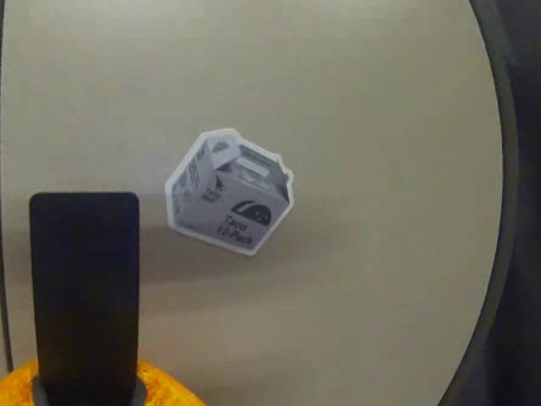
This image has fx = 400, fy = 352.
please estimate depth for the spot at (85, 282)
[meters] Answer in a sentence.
From where the picture was taken, the spot at (85, 282) is about 0.090 m away.
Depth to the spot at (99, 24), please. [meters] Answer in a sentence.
The camera is separated from the spot at (99, 24) by 0.117 m.
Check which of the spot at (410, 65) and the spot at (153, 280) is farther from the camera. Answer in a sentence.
Given the spot at (410, 65) and the spot at (153, 280), the farther one from the lens is the spot at (410, 65).
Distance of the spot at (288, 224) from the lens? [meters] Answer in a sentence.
The spot at (288, 224) appears at a camera distance of 0.151 m.
